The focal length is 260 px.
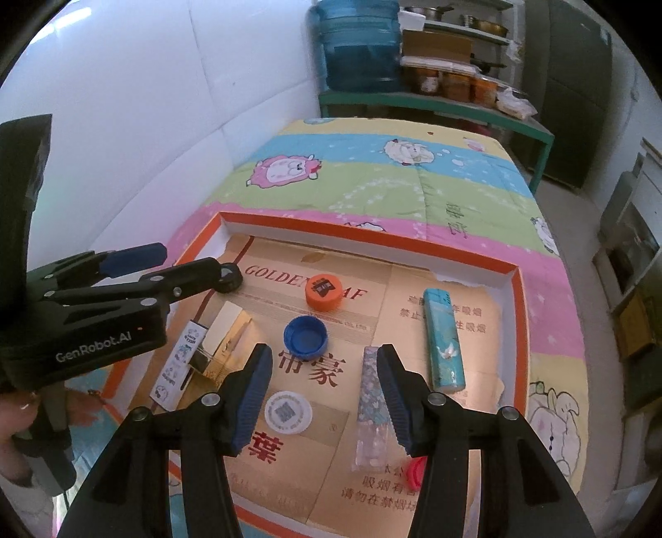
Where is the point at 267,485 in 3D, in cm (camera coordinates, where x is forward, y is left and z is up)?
(12.7, 3.9, -13.4)

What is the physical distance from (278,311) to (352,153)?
298 millimetres

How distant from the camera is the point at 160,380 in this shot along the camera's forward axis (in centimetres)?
16.4

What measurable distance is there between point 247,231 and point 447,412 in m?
0.251

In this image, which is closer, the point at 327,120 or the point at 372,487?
the point at 372,487

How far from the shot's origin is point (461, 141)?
39.8 cm

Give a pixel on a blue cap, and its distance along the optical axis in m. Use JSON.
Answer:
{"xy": [305, 335], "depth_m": 0.180}

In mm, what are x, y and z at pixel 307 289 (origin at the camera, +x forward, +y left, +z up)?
(201, 15, -4)

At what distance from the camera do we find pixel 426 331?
18.2 centimetres

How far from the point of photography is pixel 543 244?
0.741 ft

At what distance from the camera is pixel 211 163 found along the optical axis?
1.154ft

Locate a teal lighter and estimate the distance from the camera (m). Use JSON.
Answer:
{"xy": [444, 339], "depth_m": 0.163}

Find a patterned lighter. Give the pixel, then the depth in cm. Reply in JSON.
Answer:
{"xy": [372, 409], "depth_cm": 13.6}

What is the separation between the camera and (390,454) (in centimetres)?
13.3

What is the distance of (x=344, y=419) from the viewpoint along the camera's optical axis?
0.151m

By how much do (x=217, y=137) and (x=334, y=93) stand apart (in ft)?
1.785

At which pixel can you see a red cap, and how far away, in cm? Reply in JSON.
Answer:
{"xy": [416, 471], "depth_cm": 11.9}

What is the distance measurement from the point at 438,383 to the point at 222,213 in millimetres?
257

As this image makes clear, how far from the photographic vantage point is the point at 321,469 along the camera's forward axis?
132 mm

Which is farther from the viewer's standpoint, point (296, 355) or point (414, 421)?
point (296, 355)

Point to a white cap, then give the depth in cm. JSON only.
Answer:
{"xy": [287, 411], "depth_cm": 14.6}
